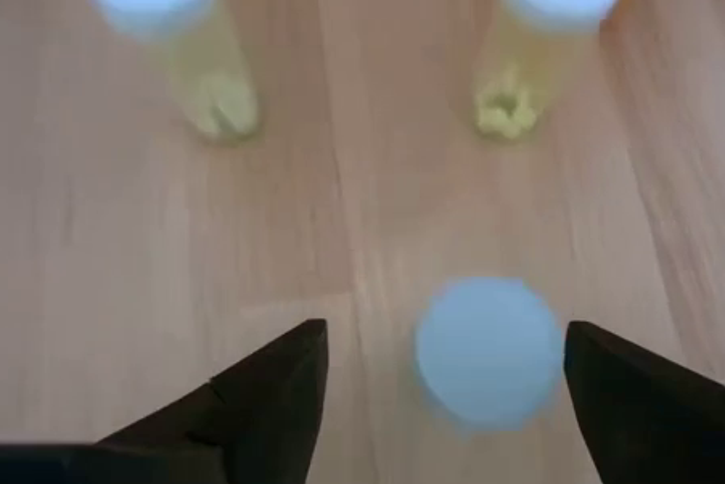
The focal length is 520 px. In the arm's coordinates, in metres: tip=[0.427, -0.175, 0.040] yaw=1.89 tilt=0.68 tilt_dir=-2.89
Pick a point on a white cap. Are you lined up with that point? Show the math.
White cap: at (486, 354)
Spot straight below the gripper: (446, 352)
Offset right in the picture ≈ 0.004 m
Offset up in the picture ≈ -0.003 m
Picture right, in the arm's axes = (cos(yaw), sin(yaw)) = (cos(1.89), sin(1.89)) = (-0.314, 0.949)
Picture up, in the arm's axes = (-sin(yaw), cos(yaw)) = (-0.949, -0.314)
Move = offset right · picture right + offset up · picture up = 0.004 · (-0.314, 0.949) + (-0.003) · (-0.949, -0.314) = (0.002, 0.005) m
New position = tip + move = (0.427, -0.175) + (0.002, 0.005) = (0.429, -0.170) m
Length of the move = √(0.002² + 0.005²) = 0.005 m
Lined up (within 0.02 m)? 0.005 < 0.02, so yes
